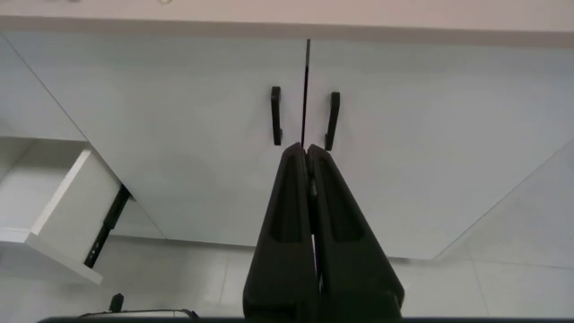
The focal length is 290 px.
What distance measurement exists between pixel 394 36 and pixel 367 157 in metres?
0.196

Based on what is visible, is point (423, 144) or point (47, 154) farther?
point (47, 154)

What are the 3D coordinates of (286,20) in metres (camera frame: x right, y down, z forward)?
(0.001, -0.148, 0.303)

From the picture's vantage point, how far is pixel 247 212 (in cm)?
63.6

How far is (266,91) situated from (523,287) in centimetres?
97.2

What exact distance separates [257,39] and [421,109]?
216mm

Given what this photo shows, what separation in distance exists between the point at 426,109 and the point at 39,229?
23.24 inches

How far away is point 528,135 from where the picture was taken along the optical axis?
0.382 meters

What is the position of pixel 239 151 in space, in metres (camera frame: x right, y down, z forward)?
(-0.073, -0.019, 0.472)

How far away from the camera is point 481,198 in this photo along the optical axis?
1.668 ft

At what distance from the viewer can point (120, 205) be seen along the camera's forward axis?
640 millimetres

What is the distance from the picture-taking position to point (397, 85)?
34.5 centimetres

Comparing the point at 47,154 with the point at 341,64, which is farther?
the point at 47,154

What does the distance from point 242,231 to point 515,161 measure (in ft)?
1.829

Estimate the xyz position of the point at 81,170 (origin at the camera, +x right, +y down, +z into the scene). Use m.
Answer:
(-0.369, 0.012, 0.528)

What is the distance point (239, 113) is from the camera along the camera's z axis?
0.407 m

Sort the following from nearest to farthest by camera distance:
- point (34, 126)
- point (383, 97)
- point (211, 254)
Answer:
point (383, 97), point (34, 126), point (211, 254)

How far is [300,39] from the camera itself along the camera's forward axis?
1.021 feet

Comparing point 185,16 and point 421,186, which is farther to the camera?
point 421,186

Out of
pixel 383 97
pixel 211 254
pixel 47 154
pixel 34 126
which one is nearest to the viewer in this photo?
pixel 383 97

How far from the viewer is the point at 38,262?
0.493 m

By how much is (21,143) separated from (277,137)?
694 mm

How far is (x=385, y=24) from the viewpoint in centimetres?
29.9
